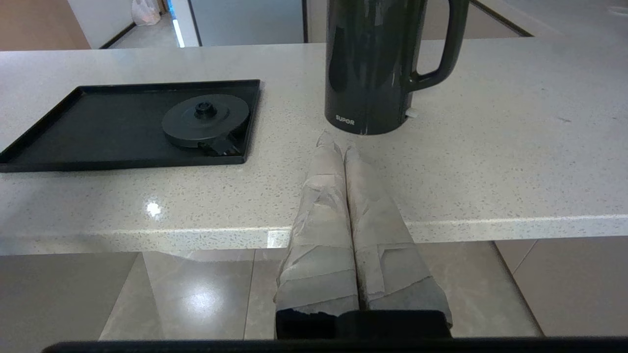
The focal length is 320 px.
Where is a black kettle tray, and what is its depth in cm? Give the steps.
Location: (99, 133)
Opposite edges: (28, 130), (253, 122)
Apparent span = sqrt((253 - 28)^2 + (130 - 122)^2) = 225 px
Physical span ≈ 33.6 cm
Depth = focal length * physical span / apparent span = 320 * 33.6 / 225 = 47.8 cm
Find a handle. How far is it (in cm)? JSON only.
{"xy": [422, 81], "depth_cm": 43.9}
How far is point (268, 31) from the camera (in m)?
1.680
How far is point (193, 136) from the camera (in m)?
0.441
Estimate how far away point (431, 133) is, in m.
0.481
